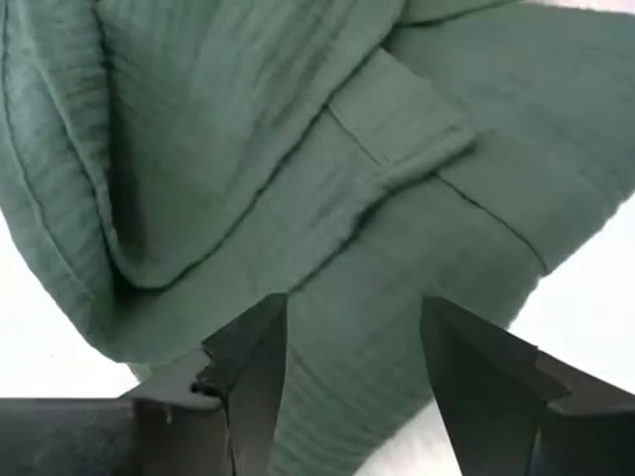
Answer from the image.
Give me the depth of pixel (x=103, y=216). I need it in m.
Pixel (x=103, y=216) has a depth from the camera of 0.148 metres.
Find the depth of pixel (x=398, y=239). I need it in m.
From where the picture was taken, pixel (x=398, y=239) is about 0.142 metres away.
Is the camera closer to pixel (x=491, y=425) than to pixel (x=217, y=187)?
yep
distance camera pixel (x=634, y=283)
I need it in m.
The distance between the lens and pixel (x=634, y=283) is 0.150 metres.
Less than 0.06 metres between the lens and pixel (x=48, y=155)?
nope
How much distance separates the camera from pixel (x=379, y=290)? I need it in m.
The camera depth at pixel (x=379, y=290) is 0.142 metres.
